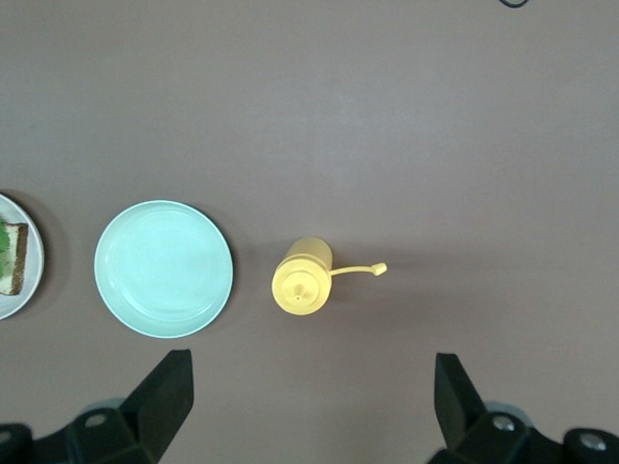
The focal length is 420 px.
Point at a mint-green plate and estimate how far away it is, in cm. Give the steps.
Location: (163, 258)
Edge pixels: (94, 268), (232, 268)
Size in the image = 232 − 94 = 138 px
Physical size ≈ 19.7 cm
Depth = focal length × physical size / size in the image = 420 × 19.7 / 138 = 60.0 cm
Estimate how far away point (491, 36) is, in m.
0.567
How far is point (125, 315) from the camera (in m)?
0.595
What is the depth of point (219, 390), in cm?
62.2
